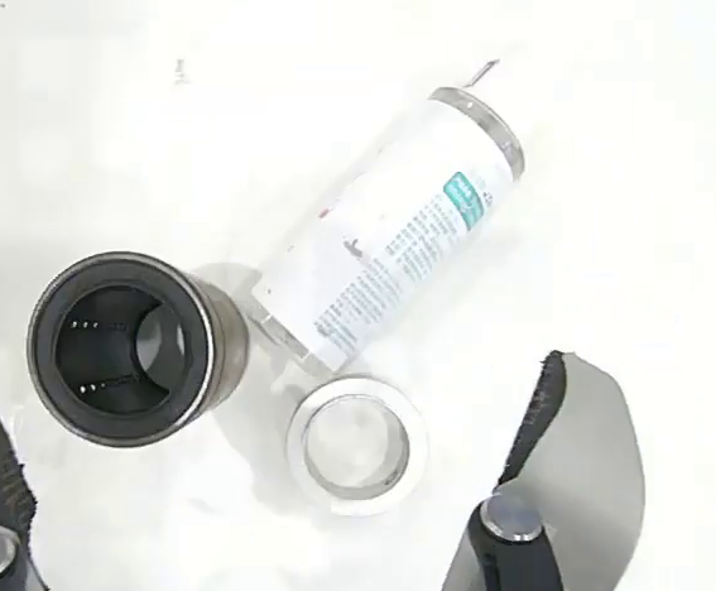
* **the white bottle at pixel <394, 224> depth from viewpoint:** 18.8 centimetres
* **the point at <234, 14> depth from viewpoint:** 23.1 centimetres
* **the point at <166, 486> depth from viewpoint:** 22.1 centimetres
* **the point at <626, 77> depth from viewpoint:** 23.1 centimetres
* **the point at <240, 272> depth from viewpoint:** 22.6 centimetres
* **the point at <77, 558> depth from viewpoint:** 21.8 centimetres
